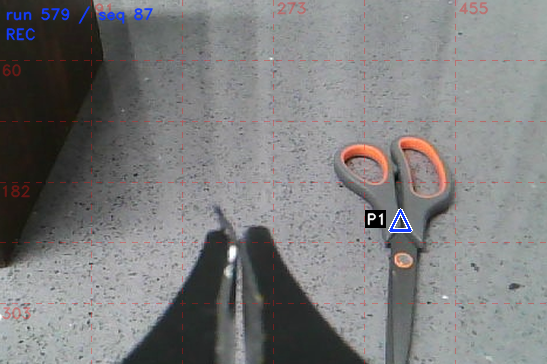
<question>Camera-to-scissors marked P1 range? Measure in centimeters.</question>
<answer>35.8 cm</answer>
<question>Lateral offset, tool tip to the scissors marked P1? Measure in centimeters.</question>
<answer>right by 10.3 cm</answer>
